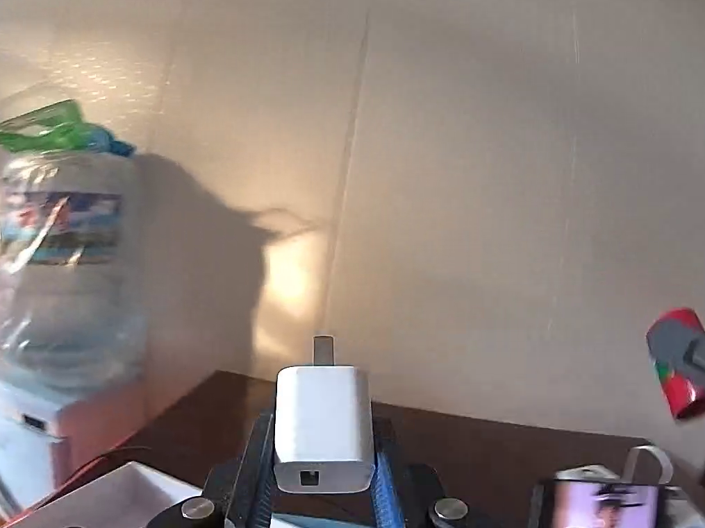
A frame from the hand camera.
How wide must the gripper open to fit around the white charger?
2.3 centimetres
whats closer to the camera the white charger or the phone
the white charger
